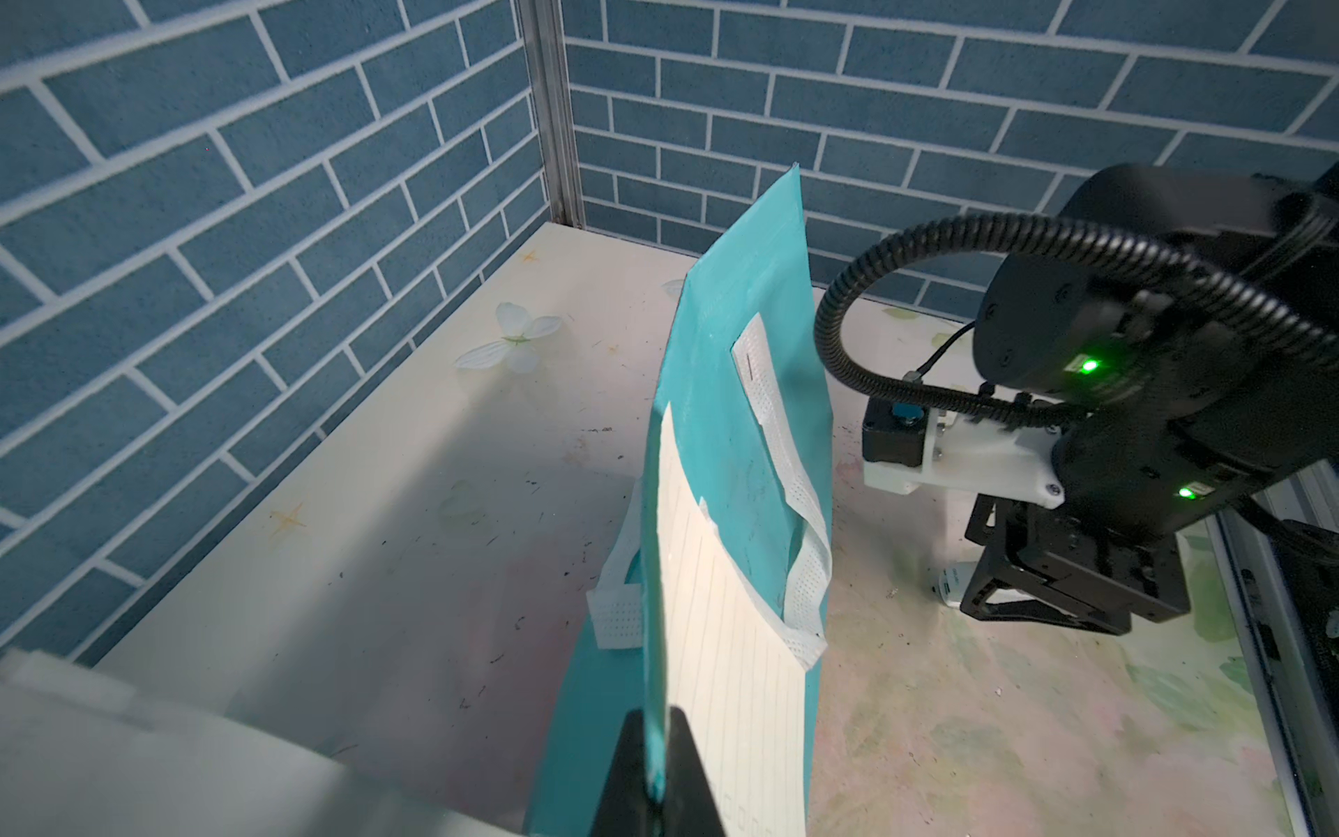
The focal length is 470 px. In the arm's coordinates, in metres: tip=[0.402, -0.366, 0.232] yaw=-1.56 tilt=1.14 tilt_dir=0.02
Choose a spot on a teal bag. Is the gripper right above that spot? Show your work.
Teal bag: at (750, 277)
Spot straight below the gripper: (654, 715)
Gap right in the picture ≈ 0.036 m
Gap up in the picture ≈ 0.138 m
Picture right, in the arm's axes = (cos(yaw), sin(yaw)) = (cos(-1.56), sin(-1.56)) = (0.011, -1.000)
Picture up, in the arm's axes = (-sin(yaw), cos(yaw)) = (1.000, 0.011)
Move = gap right × picture right + gap up × picture up = 0.036 × (0.011, -1.000) + 0.138 × (1.000, 0.011) = (0.138, -0.034) m
Target = tip + move = (0.402, -0.366) + (0.138, -0.034) = (0.540, -0.400) m
Distance to move = √(0.138² + (-0.034)²) = 0.142 m
Lined up (within 0.02 m)? 0.142 ≥ 0.02, so no
